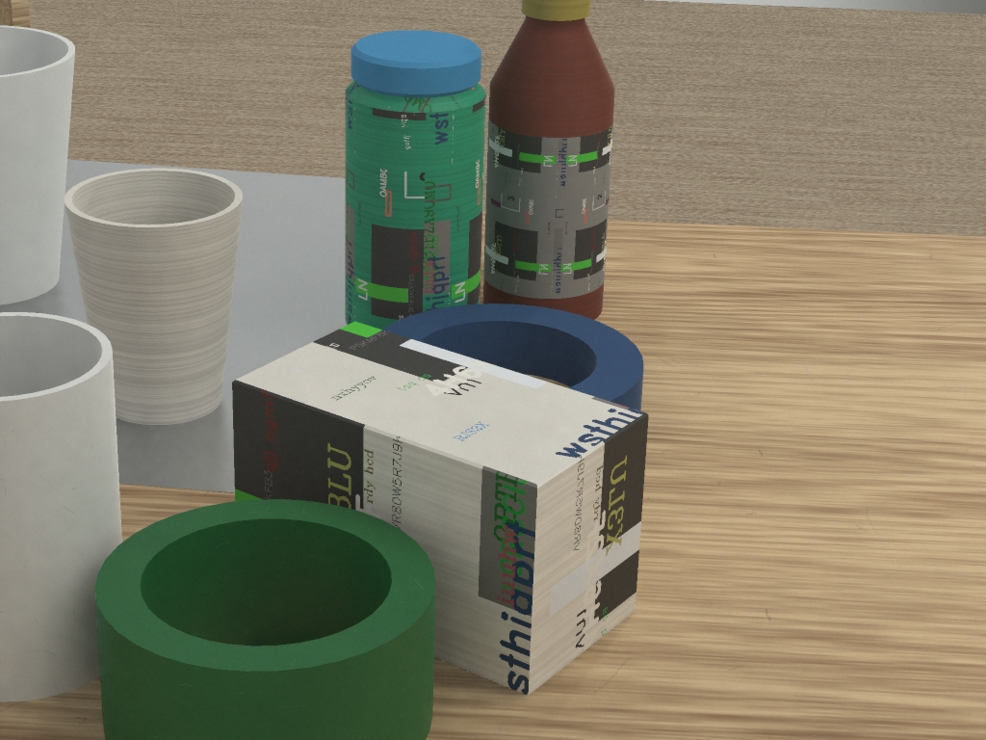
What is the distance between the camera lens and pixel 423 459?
2.093 feet

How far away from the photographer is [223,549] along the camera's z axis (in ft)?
2.13

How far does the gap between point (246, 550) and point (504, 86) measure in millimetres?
308

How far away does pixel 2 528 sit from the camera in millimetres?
609

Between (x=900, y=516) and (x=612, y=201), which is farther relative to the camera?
(x=612, y=201)

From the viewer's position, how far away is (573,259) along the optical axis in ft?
2.98

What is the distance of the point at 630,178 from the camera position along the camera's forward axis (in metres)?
3.99

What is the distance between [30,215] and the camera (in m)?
0.91

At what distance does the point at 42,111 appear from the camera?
89.1 centimetres

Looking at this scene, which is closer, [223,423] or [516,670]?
[516,670]

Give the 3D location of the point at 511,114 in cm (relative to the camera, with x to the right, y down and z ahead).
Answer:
(0.8, -11.2, 88.3)

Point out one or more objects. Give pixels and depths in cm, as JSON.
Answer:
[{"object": "bottle", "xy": [549, 165], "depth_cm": 88.6}, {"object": "jar", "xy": [413, 175], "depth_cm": 84.8}]

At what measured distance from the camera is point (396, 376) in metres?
0.68

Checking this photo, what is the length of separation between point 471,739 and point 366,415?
109 millimetres

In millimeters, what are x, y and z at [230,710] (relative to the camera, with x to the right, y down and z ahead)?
(-74, 97, 573)

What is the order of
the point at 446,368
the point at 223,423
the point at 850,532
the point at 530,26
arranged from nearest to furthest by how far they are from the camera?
the point at 446,368, the point at 850,532, the point at 223,423, the point at 530,26

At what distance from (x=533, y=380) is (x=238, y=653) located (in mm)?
159

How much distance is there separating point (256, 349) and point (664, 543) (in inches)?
9.22
